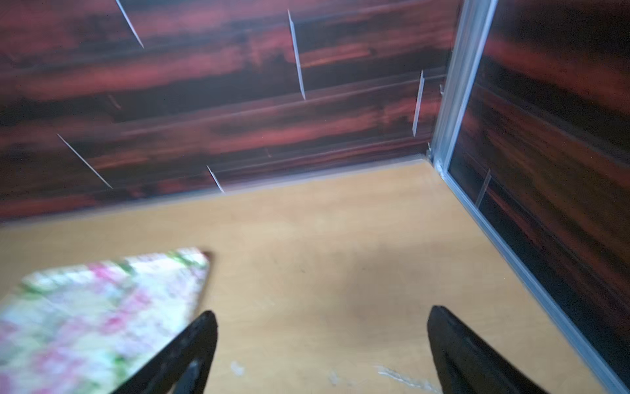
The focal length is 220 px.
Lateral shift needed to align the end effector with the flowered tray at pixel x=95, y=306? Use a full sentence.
The left/right gap between the gripper fingers and the flowered tray at pixel x=95, y=306 measures 12.8 in to the left.
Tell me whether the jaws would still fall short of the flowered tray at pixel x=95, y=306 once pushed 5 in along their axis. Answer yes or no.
Yes.
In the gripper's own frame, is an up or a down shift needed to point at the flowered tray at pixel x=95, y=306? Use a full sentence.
For pointing at the flowered tray at pixel x=95, y=306, the required vertical shift in the gripper's own frame is down.
